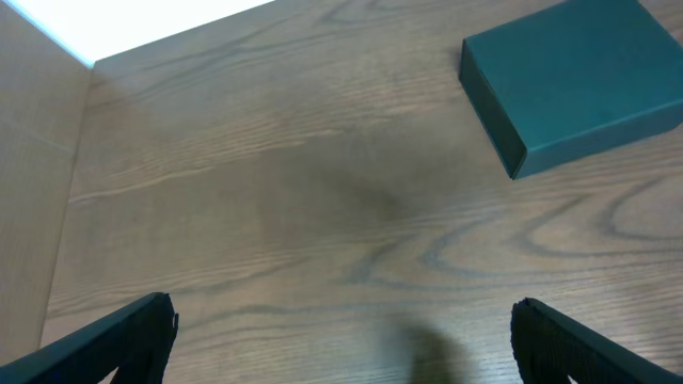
Tell me the distance between the camera and pixel 517,190.
a) 93.3 centimetres
b) 44.4 centimetres
Answer: b) 44.4 centimetres
distance pixel 656,356 and pixel 170,138
a) 45.4 centimetres
b) 73.1 centimetres
Answer: b) 73.1 centimetres
Could you estimate how far pixel 170,138 is from the camera?
a) 20.4 centimetres
b) 35.4 centimetres
c) 61.4 centimetres
Answer: c) 61.4 centimetres
Estimate depth: pixel 92,113.
a) 147.4 centimetres
b) 68.7 centimetres
c) 14.9 centimetres
d) 32.0 centimetres
Answer: b) 68.7 centimetres
Depth comparison between pixel 278,249 and pixel 656,356: which is farther?
a) pixel 278,249
b) pixel 656,356
Answer: a) pixel 278,249
What is the distance between the camera and pixel 104,249?
a) 25.9 centimetres
b) 55.6 centimetres
Answer: b) 55.6 centimetres
